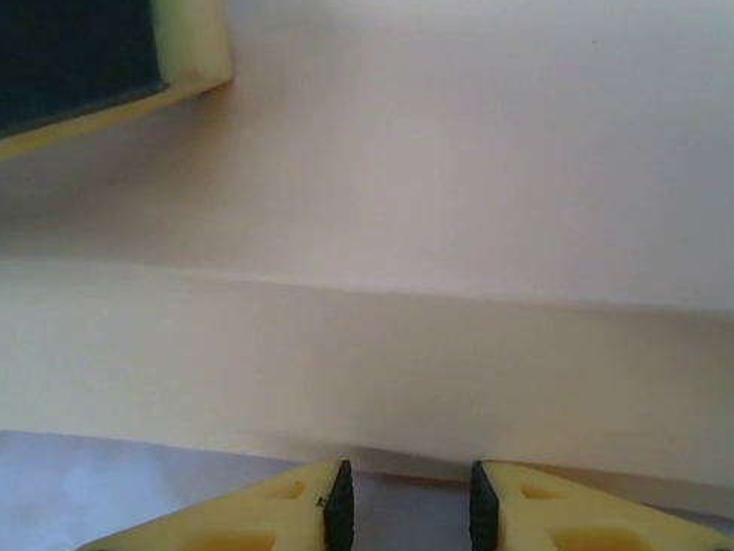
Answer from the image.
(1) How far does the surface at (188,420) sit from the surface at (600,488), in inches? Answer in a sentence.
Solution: The surface at (600,488) and the surface at (188,420) are 2.6 inches apart.
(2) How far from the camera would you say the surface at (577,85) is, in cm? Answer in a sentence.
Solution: From the viewpoint of this photo, the surface at (577,85) is 7.5 centimeters away.
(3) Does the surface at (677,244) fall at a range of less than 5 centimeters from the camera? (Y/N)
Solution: N.
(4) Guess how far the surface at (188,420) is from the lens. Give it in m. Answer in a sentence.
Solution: From where the picture was taken, the surface at (188,420) is about 0.103 meters away.
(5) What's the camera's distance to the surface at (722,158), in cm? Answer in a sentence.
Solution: Seen from the camera, the surface at (722,158) lies at a depth of 6.7 centimeters.
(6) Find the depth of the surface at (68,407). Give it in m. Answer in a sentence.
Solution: Looking through the camera, the surface at (68,407) is about 0.110 meters away.
